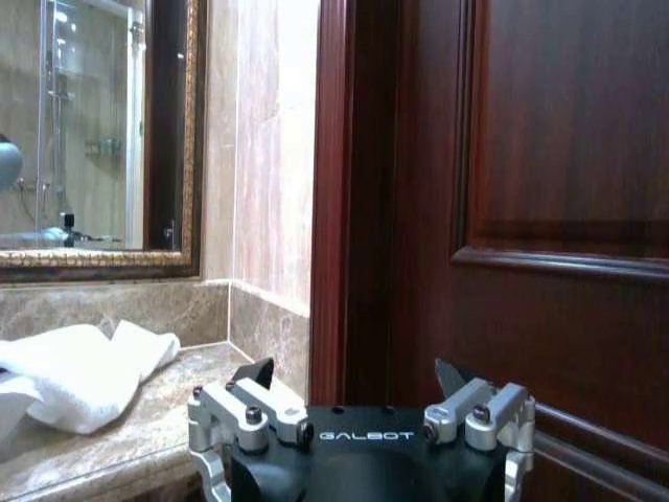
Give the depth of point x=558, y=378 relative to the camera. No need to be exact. Approx. 39 cm.
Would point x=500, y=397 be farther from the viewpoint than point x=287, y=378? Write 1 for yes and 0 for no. 0
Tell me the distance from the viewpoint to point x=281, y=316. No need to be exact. Approx. 66 cm.
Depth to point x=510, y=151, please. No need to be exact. Approx. 43 cm.
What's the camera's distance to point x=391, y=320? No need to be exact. Approx. 58 cm.
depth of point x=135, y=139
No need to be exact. Approx. 193 cm.
